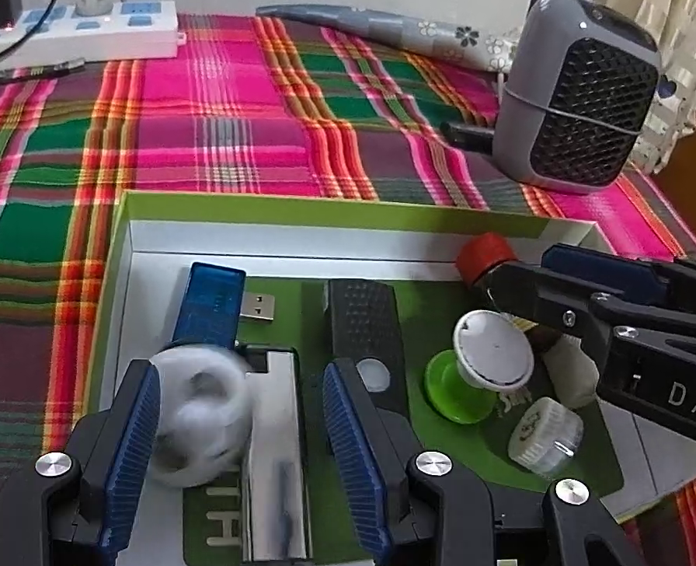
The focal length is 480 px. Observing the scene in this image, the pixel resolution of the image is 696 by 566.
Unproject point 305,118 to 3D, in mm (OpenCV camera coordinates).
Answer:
(-24, -104, 291)

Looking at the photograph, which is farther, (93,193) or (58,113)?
(58,113)

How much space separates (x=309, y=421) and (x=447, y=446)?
0.179ft

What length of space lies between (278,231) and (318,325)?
43 millimetres

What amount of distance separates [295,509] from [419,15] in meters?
0.652

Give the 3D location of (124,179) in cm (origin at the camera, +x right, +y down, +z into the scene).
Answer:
(-11.2, -5.2, 22.0)

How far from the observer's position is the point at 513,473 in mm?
174

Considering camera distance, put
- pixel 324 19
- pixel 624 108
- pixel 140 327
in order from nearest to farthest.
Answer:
pixel 140 327, pixel 624 108, pixel 324 19

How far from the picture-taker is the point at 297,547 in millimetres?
128

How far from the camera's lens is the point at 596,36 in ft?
0.754

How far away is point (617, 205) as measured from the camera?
34.8cm

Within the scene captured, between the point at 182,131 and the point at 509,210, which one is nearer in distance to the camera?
the point at 182,131

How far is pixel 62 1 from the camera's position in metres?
0.407

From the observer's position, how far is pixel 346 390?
108 mm

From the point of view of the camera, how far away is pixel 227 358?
0.488 ft

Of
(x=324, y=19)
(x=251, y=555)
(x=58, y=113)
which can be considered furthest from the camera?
(x=324, y=19)

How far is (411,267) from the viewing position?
22.9 centimetres

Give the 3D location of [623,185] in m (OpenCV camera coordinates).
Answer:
(0.257, -0.080, 0.380)

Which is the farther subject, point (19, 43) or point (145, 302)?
point (19, 43)

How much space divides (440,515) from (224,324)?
112 millimetres

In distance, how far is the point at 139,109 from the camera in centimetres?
26.4

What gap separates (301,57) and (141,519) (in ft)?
1.174

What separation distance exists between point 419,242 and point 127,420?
163 mm
